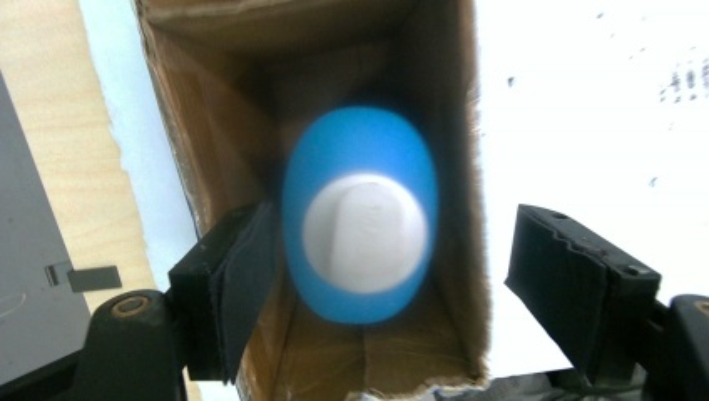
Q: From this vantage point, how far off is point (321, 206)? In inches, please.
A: 4.5
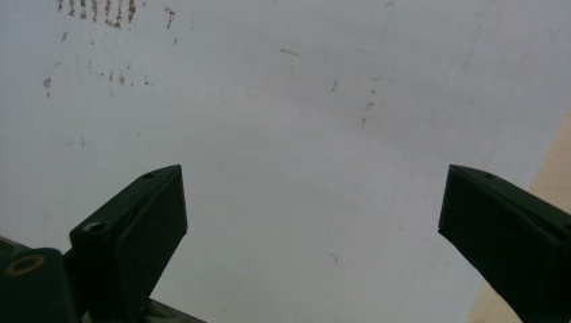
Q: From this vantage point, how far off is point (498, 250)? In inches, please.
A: 3.0
